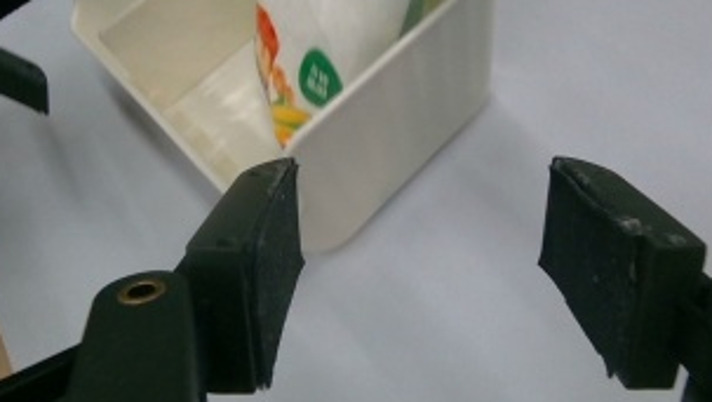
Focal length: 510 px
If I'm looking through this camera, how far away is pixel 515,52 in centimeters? 27.1 cm
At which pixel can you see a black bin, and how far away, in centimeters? black bin not visible
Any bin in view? yep
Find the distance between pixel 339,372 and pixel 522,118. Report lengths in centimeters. 14.7 cm
